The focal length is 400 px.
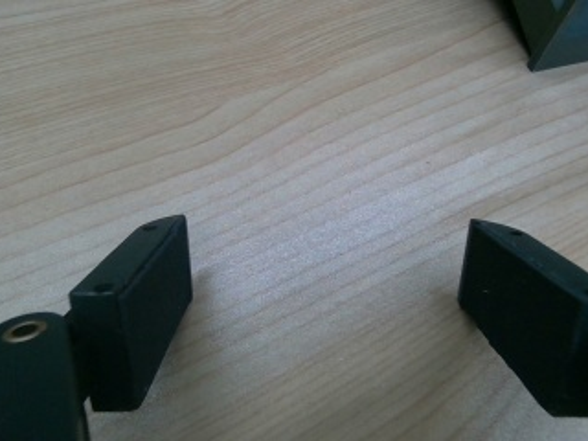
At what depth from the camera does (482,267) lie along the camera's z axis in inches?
3.39

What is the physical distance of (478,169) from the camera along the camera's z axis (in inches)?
5.12

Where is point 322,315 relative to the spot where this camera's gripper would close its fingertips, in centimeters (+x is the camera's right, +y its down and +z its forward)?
(-0.1, 1.8, -0.8)

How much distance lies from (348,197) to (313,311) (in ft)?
0.123

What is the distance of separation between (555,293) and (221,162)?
97 mm

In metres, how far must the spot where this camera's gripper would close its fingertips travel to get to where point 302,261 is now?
0.007

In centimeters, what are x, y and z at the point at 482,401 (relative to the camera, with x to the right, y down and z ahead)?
(4.6, 4.4, 9.7)

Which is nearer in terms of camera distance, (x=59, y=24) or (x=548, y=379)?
(x=548, y=379)

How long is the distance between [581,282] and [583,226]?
2.63 inches

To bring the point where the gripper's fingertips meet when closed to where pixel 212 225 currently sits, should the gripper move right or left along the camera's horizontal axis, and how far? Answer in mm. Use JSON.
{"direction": "left", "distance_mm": 32}

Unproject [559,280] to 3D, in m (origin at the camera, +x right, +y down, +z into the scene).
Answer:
(0.045, 0.010, 0.068)

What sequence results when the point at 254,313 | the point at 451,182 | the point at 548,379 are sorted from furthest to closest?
the point at 451,182 > the point at 254,313 > the point at 548,379

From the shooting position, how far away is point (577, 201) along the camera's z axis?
12.5 cm

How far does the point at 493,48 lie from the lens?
0.159 meters

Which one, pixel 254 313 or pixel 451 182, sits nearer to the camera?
pixel 254 313

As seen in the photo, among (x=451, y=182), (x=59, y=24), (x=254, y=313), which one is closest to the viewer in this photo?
(x=254, y=313)

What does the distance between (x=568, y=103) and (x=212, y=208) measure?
5.24 inches

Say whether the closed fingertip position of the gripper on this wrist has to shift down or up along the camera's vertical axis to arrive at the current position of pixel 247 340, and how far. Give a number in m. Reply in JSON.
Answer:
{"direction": "down", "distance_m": 0.023}

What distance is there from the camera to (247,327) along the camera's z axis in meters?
0.104

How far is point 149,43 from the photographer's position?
15.6 centimetres

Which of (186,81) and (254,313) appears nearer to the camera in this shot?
(254,313)

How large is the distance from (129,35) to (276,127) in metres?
0.076

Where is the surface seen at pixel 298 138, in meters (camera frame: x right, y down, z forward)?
(0.001, -0.028, 0.135)

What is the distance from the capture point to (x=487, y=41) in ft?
0.529

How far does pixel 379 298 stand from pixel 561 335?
0.155 feet

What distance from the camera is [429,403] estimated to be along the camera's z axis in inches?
3.79

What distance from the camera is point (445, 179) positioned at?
128 mm
